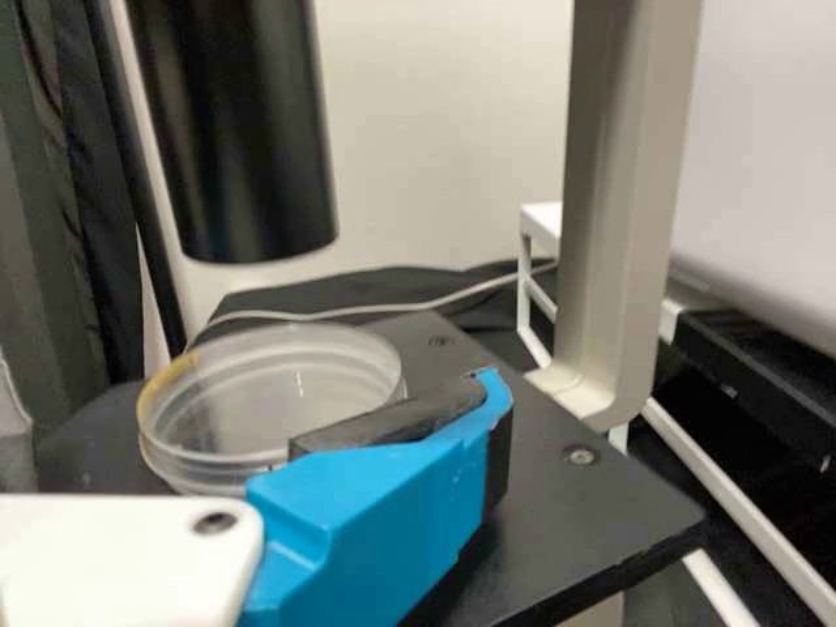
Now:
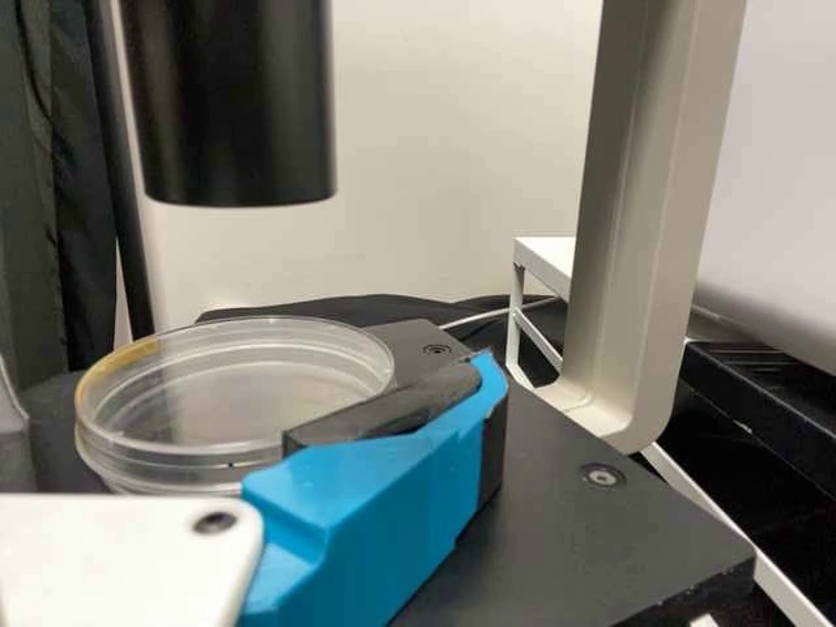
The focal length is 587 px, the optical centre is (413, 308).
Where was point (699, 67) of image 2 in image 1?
[656, 88]
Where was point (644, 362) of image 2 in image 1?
[624, 346]
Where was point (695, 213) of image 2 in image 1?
[661, 215]
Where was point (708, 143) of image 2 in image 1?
[669, 153]
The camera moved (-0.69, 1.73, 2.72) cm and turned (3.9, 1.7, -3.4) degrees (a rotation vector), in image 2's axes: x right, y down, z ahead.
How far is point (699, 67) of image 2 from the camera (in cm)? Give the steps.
In image 1: (656, 88)
Lens distortion: small
With the camera's turn undone = (656, 88) rotated by (-3.9, -1.7, 3.4) degrees = (642, 148)
Disparity in y = 148 − 67 = 81 px
Pixels from centre = 148 − 308 = -160 px
Depth = (focal length × move down − pixels from centre × move ahead) / disparity = (587 × 1.73 − (-160) × 2.72) / 81 = (1015.51 − (-435.2)) / 81 = 1450.71 / 81 = 17.9 cm
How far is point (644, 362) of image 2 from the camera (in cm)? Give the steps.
In image 1: (624, 346)
Lens distortion: small
With the camera's turn undone = (624, 346) rotated by (-3.9, -1.7, 3.4) degrees = (602, 398)
Disparity in x = 602 − 644 = -42 px
Pixels from centre = 602 − 413 = 189 px
Depth = (focal length × move right − pixels from centre × move ahead) / disparity = (587 × (-0.69) − 189 × 2.72) / (-42) = (-405.03 − 514.08) / (-42) = -919.11 / (-42) = 21.9 cm
